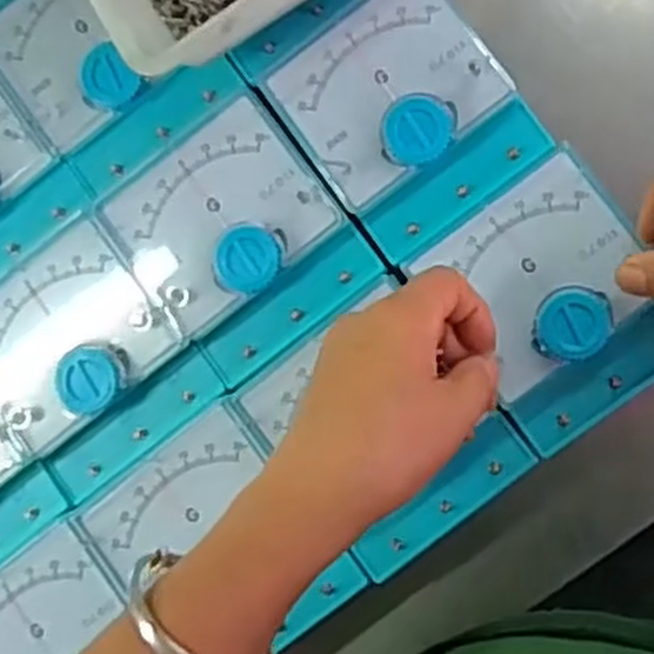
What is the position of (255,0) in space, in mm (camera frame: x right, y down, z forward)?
(-30, -139, 380)

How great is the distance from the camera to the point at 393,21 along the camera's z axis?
42.4 centimetres

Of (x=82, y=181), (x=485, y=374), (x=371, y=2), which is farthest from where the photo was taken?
(x=82, y=181)

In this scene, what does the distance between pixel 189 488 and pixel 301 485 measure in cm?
14.5

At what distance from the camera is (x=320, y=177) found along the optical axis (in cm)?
43.3

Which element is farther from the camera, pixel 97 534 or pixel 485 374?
pixel 97 534

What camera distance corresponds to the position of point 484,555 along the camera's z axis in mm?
470

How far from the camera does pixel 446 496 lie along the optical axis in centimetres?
43.9

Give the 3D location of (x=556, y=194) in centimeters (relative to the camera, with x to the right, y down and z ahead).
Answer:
(10.7, -6.2, 41.1)

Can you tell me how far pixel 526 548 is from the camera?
1.519ft

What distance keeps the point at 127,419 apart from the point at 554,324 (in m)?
0.217

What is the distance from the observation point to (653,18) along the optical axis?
17.19 inches

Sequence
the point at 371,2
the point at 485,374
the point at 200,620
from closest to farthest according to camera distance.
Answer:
the point at 200,620 < the point at 485,374 < the point at 371,2

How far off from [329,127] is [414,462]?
179 millimetres

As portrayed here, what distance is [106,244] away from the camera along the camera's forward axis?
1.516 ft

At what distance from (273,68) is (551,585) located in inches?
11.51

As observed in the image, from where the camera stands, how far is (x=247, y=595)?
317mm

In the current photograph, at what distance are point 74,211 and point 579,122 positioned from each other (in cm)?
26.1

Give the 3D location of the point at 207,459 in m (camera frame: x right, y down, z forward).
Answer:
(-0.056, 0.062, 0.456)

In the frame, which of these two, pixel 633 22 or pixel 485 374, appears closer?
pixel 485 374

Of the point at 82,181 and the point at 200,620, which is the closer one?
the point at 200,620

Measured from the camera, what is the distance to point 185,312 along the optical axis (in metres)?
0.454

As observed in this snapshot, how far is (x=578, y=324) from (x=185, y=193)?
0.200m
